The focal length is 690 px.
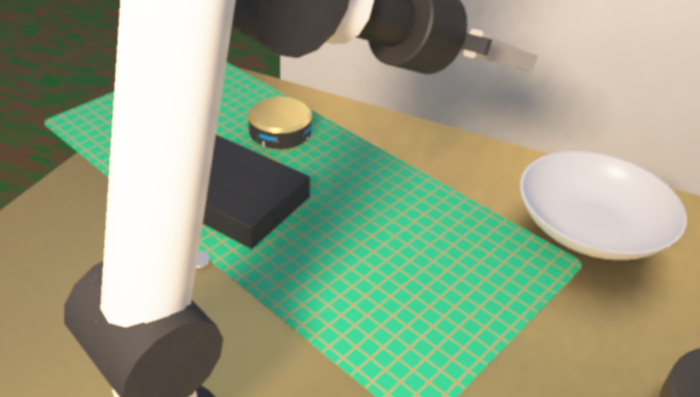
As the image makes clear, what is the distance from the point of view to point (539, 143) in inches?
49.04

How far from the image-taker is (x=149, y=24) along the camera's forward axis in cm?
33.3

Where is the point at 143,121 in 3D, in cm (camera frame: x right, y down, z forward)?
(-11.0, -4.1, 35.9)

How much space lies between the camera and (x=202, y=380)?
1.562 feet

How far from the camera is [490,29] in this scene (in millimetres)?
1158

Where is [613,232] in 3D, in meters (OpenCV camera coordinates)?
(0.302, 0.039, 0.805)

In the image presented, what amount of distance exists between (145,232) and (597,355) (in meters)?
0.472

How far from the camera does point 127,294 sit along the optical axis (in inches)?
16.42

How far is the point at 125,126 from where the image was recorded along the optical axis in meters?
0.365

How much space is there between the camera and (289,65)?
137.4cm

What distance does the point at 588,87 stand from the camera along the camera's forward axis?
1149 millimetres

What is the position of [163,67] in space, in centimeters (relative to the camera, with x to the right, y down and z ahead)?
(-9.5, -6.7, 34.3)

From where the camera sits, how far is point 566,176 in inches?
33.81
